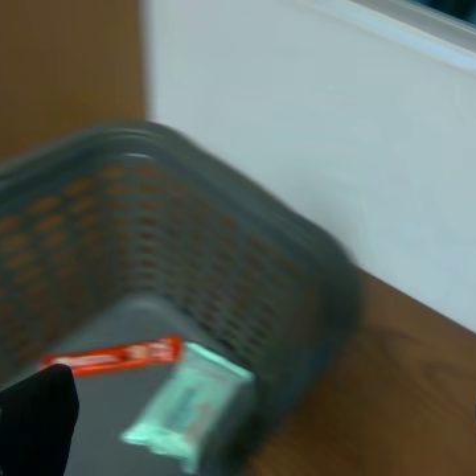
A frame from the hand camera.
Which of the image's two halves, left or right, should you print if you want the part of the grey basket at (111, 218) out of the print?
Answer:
right
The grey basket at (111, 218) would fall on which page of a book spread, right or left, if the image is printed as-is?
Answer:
left
